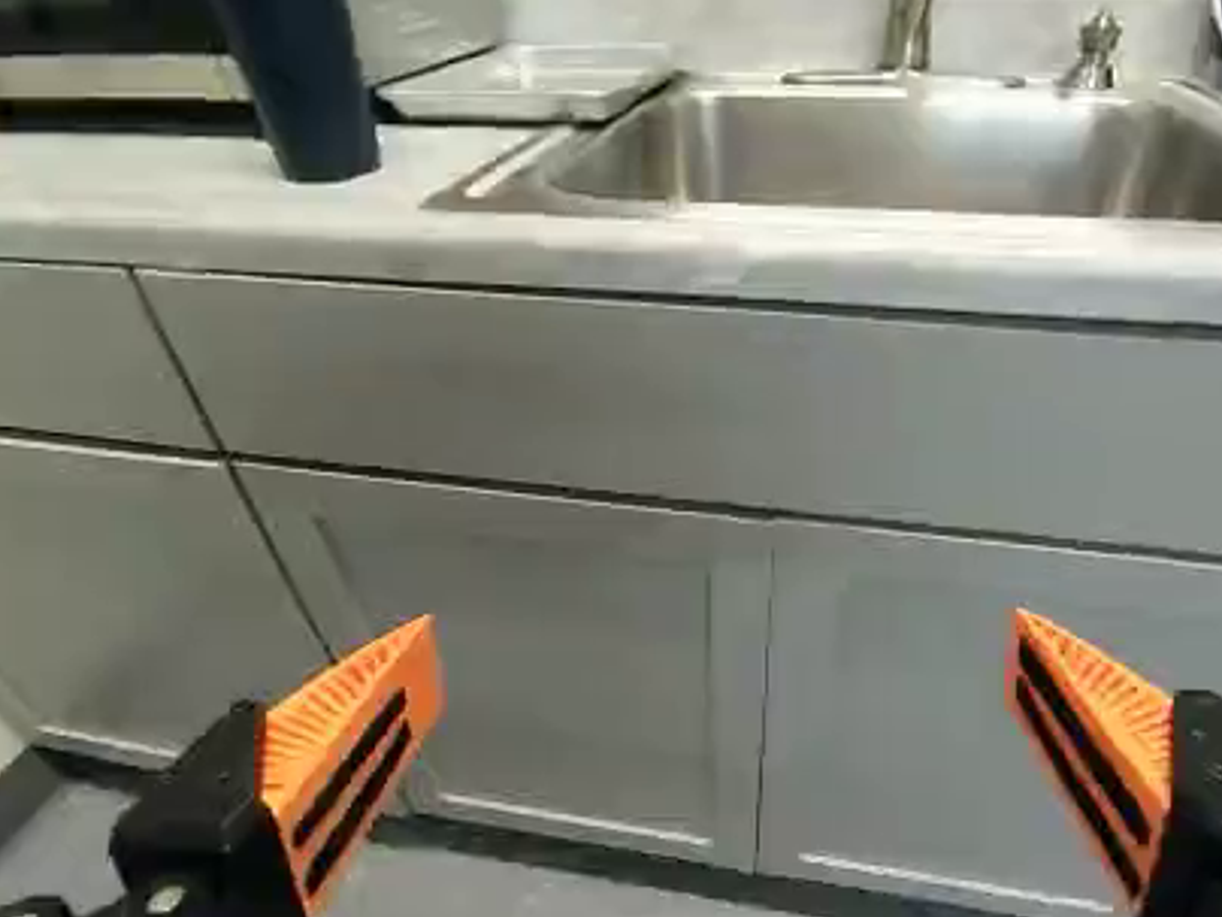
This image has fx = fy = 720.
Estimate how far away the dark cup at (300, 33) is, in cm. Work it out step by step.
Real span ≈ 7.7 cm
Edges: (230, 50), (348, 23)
Span in the image = √((348 - 230)² + (50 - 23)²) = 121 px
Distance = focal length × real span / span in the image = 720 × 7.7 / 121 = 45.8 cm
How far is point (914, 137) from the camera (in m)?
0.780
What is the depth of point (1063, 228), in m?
0.416
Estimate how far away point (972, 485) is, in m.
0.479
